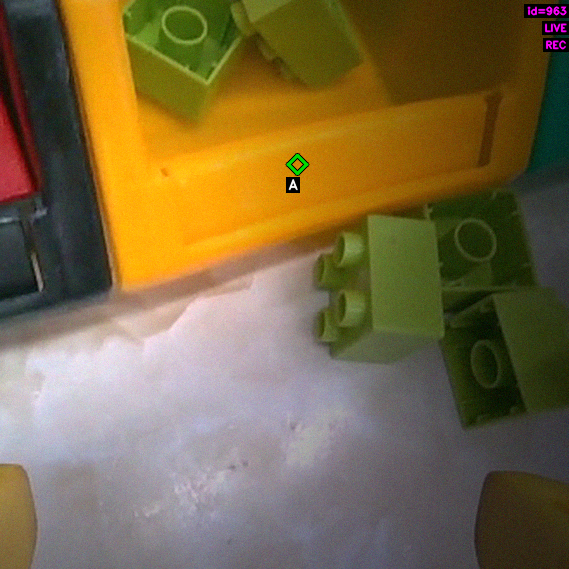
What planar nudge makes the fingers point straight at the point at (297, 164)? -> 10 millimeters to the right; 21 millimeters up.
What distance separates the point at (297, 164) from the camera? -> 161 millimeters.
